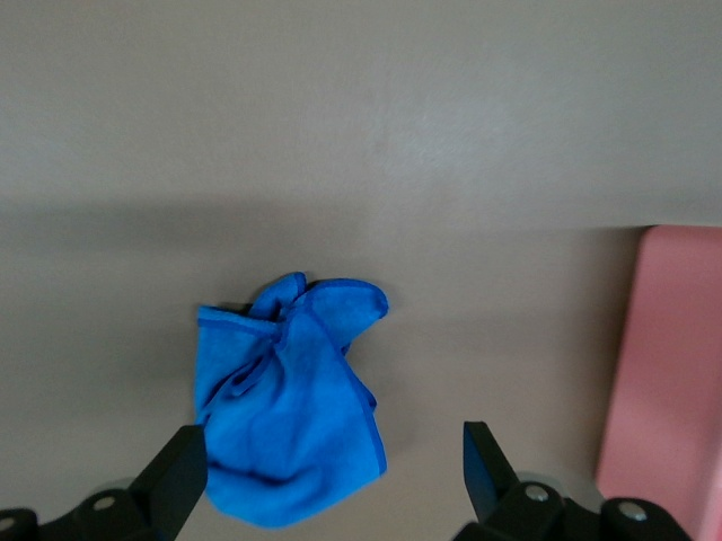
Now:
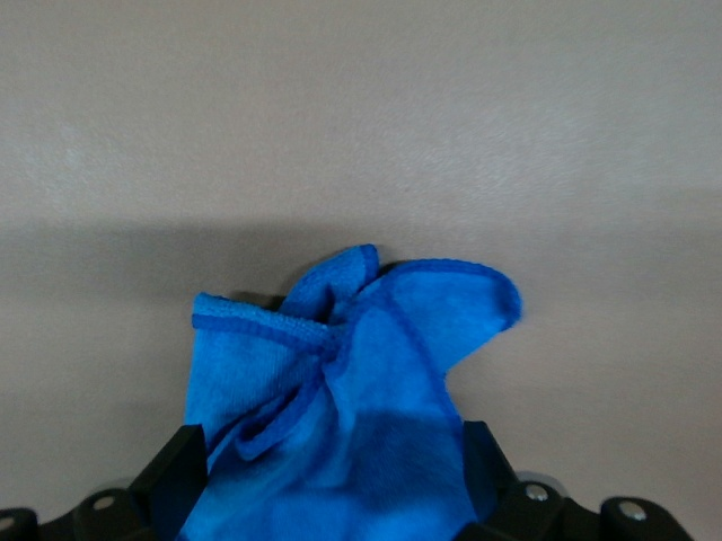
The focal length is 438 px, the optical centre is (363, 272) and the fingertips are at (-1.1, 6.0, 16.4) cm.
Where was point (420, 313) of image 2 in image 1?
[330, 311]
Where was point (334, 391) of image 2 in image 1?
[280, 357]
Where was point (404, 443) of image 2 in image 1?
[322, 384]
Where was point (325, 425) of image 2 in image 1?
[277, 376]
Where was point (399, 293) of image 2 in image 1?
[318, 300]
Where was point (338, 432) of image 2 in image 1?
[285, 379]
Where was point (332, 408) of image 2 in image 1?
[280, 366]
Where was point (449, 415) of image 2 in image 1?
[346, 367]
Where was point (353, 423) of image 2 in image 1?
[293, 374]
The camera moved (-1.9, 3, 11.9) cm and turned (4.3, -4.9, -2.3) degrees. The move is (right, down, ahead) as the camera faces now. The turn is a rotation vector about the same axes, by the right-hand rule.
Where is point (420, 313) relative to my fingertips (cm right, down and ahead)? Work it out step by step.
In image 1: (330, 311)
Lens distortion: small
Without the rotation = (330, 311) rotated by (-4.3, 4.9, 2.3) degrees = (365, 344)
Parallax in x = 365 - 420 = -55 px
Pixels from centre = 365 - 363 = 2 px
Depth = (focal length * move right - pixels from centre * move ahead) / parallax = (438 * (-1.9) - 2 * 11.9) / (-55) = (-832.2 - 23.8) / (-55) = -856 / (-55) = 15.6 cm
Right of the camera = (x - centre x) * depth / focal length = (420 - 363) * 15.6 / 438 = 2.0 cm
Down from the camera = (y - centre y) * depth / focal length = (313 - 272) * 15.6 / 438 = 1.5 cm
Offset = (right, down, depth) - fingertips = (2.0, 1.5, 15.6) - (-1.1, 6.0, 16.4) = (3.1, -4.5, -0.8) cm
Between the fingers? no
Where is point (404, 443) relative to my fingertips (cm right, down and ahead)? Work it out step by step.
In image 1: (322, 384)
Lens distortion: small
Without the rotation = (322, 384) rotated by (-4.3, 4.9, 2.3) degrees = (354, 418)
Parallax in x = 354 - 404 = -50 px
Pixels from centre = 354 - 363 = -9 px
Depth = (focal length * move right - pixels from centre * move ahead) / parallax = (438 * (-1.9) - (-9) * 11.9) / (-50) = (-832.2 - (-107.1)) / (-50) = -725.1 / (-50) = 14.5 cm
Right of the camera = (x - centre x) * depth / focal length = (404 - 363) * 14.5 / 438 = 1.4 cm
Down from the camera = (y - centre y) * depth / focal length = (443 - 272) * 14.5 / 438 = 5.7 cm
Offset = (right, down, depth) - fingertips = (1.4, 5.7, 14.5) - (-1.1, 6.0, 16.4) = (2.5, -0.3, -1.9) cm
Between the fingers? maybe
